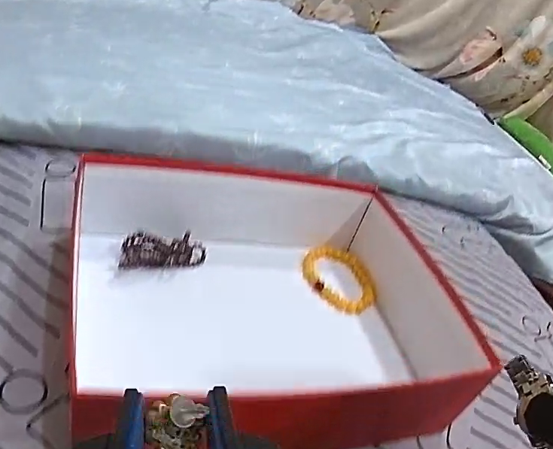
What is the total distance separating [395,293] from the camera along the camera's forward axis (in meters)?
0.338

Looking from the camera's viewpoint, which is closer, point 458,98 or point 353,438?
point 353,438

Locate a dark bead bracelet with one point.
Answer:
[162,250]

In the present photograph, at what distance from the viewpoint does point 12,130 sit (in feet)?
1.203

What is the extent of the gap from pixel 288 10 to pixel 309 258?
995 millimetres

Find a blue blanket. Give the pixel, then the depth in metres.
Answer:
[174,71], 0.569 metres

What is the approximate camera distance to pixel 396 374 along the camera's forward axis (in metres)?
0.300

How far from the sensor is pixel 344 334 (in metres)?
0.315

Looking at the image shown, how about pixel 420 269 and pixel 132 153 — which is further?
pixel 132 153

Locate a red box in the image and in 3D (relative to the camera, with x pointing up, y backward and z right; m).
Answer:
(324, 414), at (-0.084, -0.196, 0.024)

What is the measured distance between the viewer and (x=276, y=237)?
36.8cm

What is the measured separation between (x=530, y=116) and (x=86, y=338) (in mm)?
1451

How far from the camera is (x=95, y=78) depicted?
18.78 inches

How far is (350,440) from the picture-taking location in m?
0.229

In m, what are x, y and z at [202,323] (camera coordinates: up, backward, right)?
(-0.061, -0.279, -0.046)

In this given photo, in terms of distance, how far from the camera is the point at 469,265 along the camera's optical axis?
463mm

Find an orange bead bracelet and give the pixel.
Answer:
(339, 280)

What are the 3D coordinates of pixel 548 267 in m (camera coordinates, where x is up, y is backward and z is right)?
(-0.049, -0.619, 0.421)

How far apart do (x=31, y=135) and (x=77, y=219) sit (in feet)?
0.672

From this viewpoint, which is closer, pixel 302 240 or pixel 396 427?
pixel 396 427

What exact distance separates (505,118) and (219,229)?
3.872 feet
